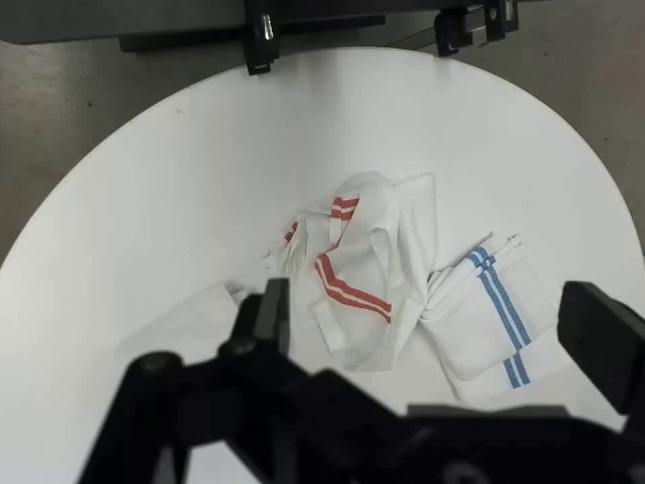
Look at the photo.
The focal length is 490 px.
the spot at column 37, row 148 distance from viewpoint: 1219 mm.
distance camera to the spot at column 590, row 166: 636 mm.
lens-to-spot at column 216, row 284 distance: 577 mm.
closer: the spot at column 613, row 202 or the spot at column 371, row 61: The spot at column 371, row 61.
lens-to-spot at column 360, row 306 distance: 502 mm.
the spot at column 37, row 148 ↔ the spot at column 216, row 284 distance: 906 mm.
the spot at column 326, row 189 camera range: 576 mm.
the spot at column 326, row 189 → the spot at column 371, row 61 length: 151 mm.
